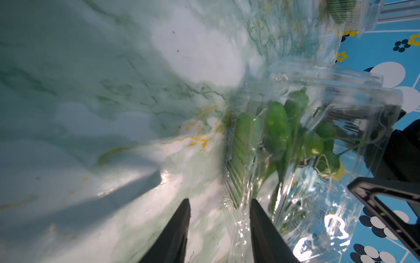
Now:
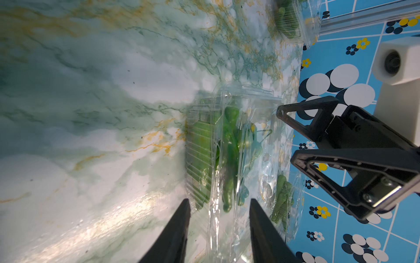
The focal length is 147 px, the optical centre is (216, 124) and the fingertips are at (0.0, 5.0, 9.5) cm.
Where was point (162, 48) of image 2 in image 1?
[215, 8]
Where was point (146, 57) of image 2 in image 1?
[196, 17]
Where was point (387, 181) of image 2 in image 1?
out of view
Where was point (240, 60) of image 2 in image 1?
[289, 42]
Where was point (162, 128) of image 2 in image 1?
[202, 117]
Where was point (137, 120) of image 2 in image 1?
[177, 104]
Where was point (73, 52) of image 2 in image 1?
out of view
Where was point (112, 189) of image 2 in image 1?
[140, 190]
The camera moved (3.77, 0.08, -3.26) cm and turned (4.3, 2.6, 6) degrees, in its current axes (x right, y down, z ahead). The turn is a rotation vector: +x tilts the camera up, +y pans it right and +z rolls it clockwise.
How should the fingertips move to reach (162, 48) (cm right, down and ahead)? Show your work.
Match in image 1: (215, 8)
Lens distortion: small
With the camera's turn undone = (215, 8) rotated by (-4.3, -2.6, -6) degrees = (198, 26)
Shift in x = 198 - 162 = 36 px
Pixels from centre = 198 - 216 = -18 px
Depth = (focal length * move right - pixels from centre * move ahead) / shift = (147 * 3.77 - (-18) * (-3.26)) / 36 = (554.19 - 58.68) / 36 = 495.51 / 36 = 13.8 cm
Right of the camera: about -5.1 cm
Down from the camera: about -6.6 cm
Offset = (right, down, depth) - fingertips = (-5.1, -6.6, 13.8) - (0.0, 5.0, 9.5) = (-5.1, -11.6, 4.3) cm
Between the fingers? no
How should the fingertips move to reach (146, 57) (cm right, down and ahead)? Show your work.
Match in image 1: (196, 17)
Lens distortion: small
With the camera's turn undone = (196, 17) rotated by (-4.3, -2.6, -6) degrees = (180, 35)
Shift in x = 180 - 146 = 34 px
Pixels from centre = 180 - 216 = -36 px
Depth = (focal length * move right - pixels from centre * move ahead) / shift = (147 * 3.77 - (-36) * (-3.26)) / 34 = (554.19 - 117.36) / 34 = 436.83 / 34 = 12.8 cm
Right of the camera: about -6.1 cm
Down from the camera: about -5.5 cm
Offset = (right, down, depth) - fingertips = (-6.1, -5.5, 12.8) - (0.0, 5.0, 9.5) = (-6.1, -10.5, 3.3) cm
Between the fingers? no
